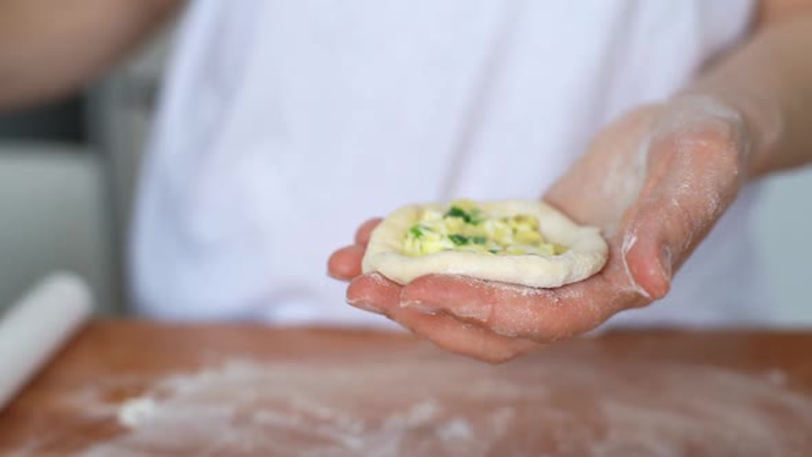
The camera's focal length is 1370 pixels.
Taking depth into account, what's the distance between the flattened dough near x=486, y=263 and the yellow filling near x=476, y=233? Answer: 5.7 centimetres
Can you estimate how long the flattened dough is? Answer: 9.2 centimetres
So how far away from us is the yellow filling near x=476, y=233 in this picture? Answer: 58.1 centimetres
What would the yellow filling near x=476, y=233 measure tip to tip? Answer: 6.7 centimetres
